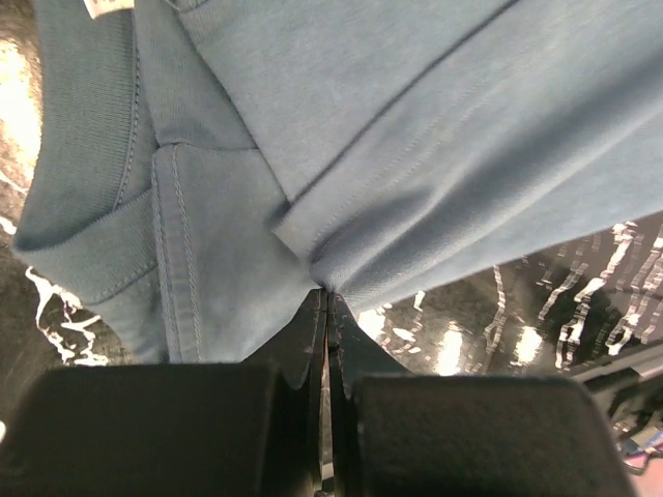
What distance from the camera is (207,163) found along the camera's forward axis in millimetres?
125

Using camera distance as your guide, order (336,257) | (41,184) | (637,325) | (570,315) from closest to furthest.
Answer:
1. (41,184)
2. (336,257)
3. (570,315)
4. (637,325)

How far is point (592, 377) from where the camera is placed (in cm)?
32.4

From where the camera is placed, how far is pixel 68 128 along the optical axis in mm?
113

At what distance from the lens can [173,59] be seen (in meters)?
0.112

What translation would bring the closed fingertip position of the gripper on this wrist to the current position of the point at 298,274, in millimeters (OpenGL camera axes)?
(-12, 10, -11)

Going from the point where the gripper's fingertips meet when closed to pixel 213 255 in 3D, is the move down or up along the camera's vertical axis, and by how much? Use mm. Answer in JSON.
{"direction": "up", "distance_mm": 18}

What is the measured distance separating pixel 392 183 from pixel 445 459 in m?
0.131

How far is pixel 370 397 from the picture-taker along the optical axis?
0.034 m

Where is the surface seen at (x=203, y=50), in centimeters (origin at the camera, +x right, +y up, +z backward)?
(-3.6, 5.7, -11.3)

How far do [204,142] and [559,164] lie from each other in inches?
5.50

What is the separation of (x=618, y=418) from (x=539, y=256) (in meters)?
0.248

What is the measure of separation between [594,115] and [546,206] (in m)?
0.046

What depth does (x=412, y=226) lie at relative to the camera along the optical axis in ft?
0.537

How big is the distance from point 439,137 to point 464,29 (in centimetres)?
3.6

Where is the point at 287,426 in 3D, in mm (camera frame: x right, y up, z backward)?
(-5, -19, -45)

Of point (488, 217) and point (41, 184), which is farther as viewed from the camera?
point (488, 217)

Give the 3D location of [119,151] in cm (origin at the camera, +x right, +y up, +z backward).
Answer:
(-6.4, 3.0, -12.0)

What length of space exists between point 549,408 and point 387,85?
0.414 feet

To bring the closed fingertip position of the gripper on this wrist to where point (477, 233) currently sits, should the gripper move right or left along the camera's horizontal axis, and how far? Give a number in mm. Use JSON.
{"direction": "right", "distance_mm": 62}

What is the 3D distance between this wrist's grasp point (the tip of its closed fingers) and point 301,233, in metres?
0.028

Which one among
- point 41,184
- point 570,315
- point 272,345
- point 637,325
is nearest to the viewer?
point 272,345

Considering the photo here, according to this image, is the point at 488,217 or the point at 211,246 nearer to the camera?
the point at 211,246

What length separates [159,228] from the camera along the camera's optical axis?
124 mm

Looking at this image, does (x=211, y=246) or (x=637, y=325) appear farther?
(x=637, y=325)

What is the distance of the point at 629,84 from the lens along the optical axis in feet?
0.537

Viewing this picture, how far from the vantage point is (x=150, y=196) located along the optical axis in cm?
12.4
